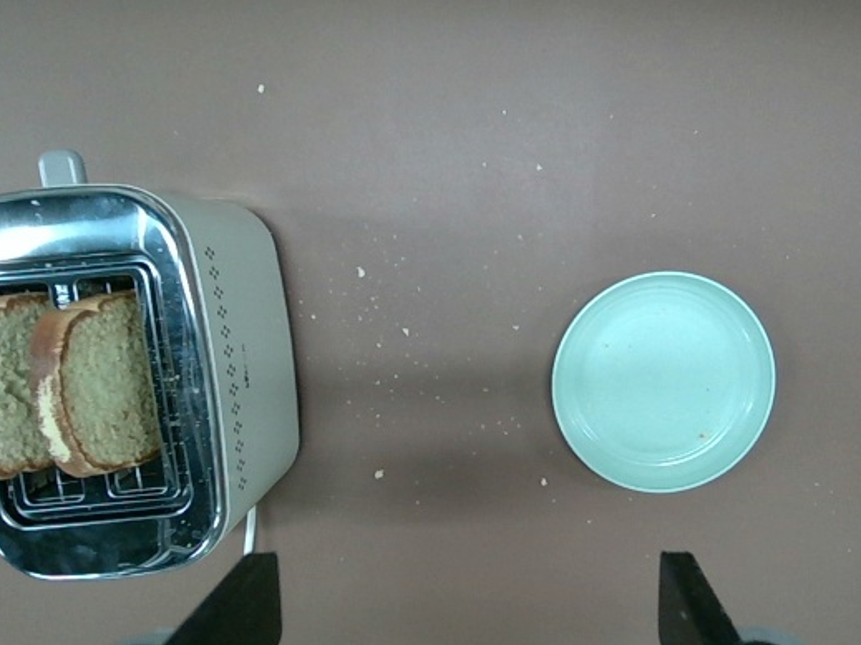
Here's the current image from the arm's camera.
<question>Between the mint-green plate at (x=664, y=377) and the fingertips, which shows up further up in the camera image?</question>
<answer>In the camera image, the mint-green plate at (x=664, y=377) appears further up.</answer>
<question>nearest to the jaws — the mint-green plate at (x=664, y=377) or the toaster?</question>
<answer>It's the toaster that's closer.</answer>
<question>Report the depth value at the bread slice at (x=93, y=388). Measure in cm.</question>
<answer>The camera is 36.7 centimetres from the bread slice at (x=93, y=388).</answer>
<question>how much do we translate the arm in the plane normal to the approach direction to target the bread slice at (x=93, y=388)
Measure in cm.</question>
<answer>23.1 centimetres to the left and 0.6 centimetres up in the end effector's frame.</answer>
